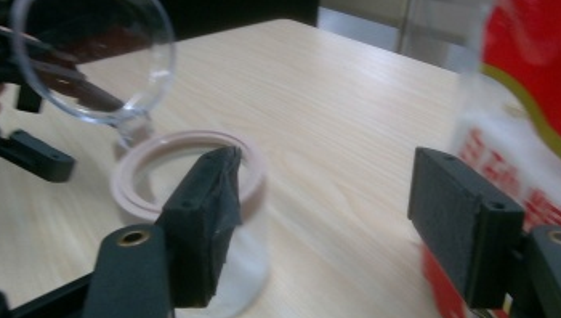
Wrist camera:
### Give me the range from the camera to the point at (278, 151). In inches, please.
14.2 in.

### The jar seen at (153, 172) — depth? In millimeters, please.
195 mm.

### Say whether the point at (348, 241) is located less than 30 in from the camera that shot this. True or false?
True.

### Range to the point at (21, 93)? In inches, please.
10.7 in.

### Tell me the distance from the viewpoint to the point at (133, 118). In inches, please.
7.8 in.

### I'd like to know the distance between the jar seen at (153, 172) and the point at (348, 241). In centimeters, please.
15.1 cm.

